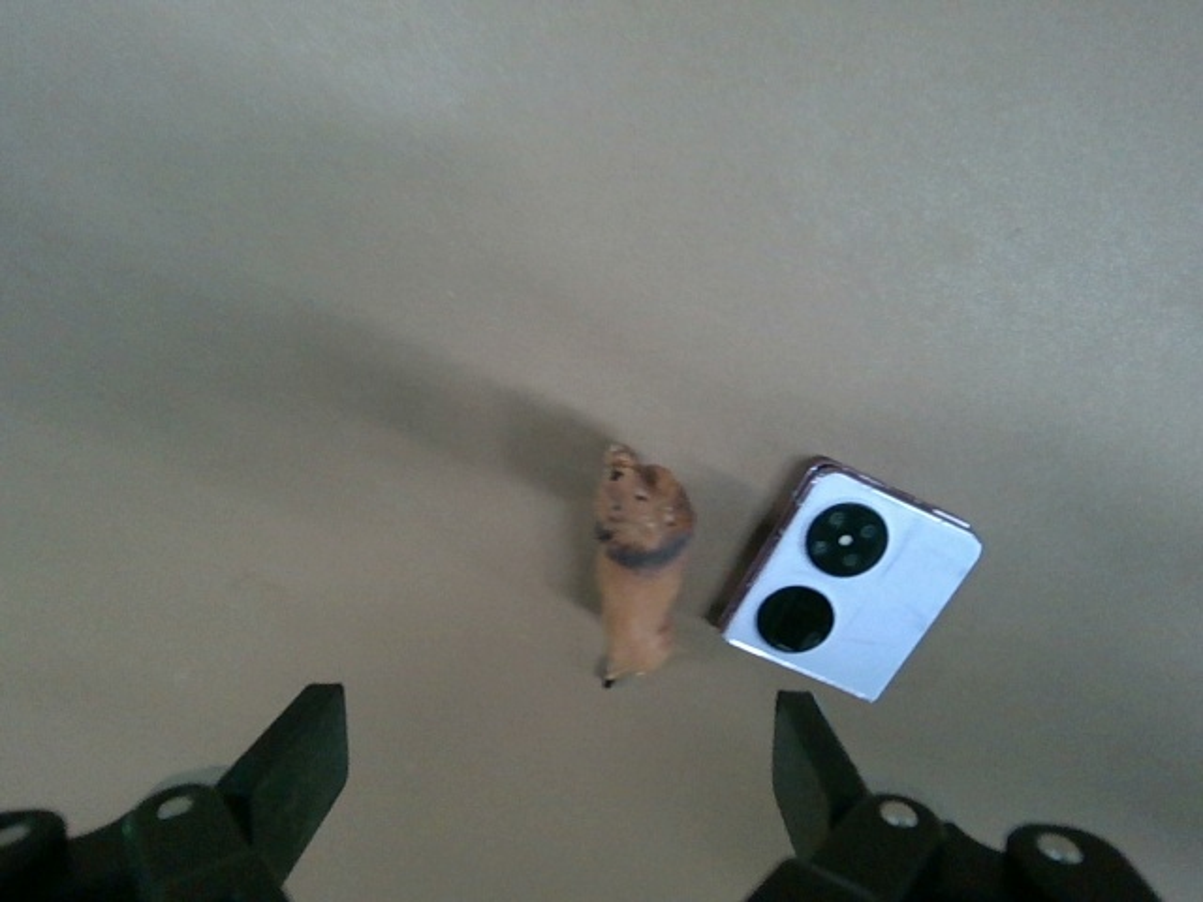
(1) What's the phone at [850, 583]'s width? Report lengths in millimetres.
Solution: 72 mm
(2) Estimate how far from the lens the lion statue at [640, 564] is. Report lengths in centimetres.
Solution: 23.1 cm
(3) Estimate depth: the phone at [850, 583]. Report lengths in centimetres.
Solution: 27.8 cm
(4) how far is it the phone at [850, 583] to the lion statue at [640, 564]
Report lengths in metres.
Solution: 0.096 m
